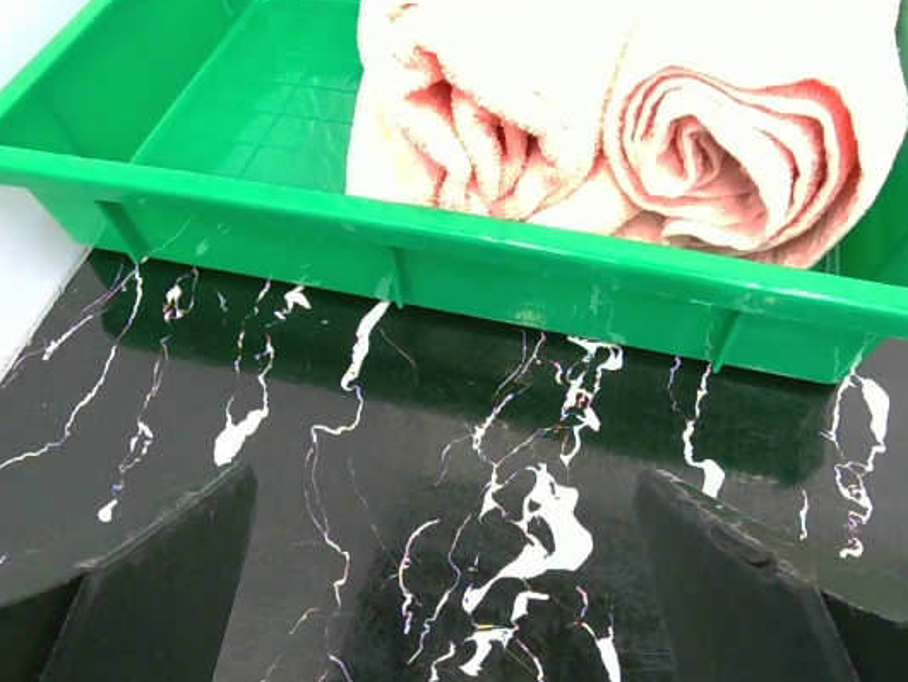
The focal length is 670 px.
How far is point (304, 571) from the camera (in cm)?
22.9
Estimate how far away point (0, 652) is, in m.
0.067
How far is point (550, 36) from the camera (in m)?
0.236
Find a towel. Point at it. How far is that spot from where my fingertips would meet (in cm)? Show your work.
Where the fingertips would meet: at (444, 494), depth ≈ 14.9 cm
Towel: at (756, 117), depth ≈ 21.0 cm
Ahead = object depth − fingertip depth = 21.0 − 14.9 = 6.1 cm
Right of the fingertips ≈ 9.8 cm
Down from the fingertips ≈ -11.1 cm
Total distance = √(ahead² + right² + down²) = √(6.1² + 9.8² + (-11.1)²) = 16.0 cm
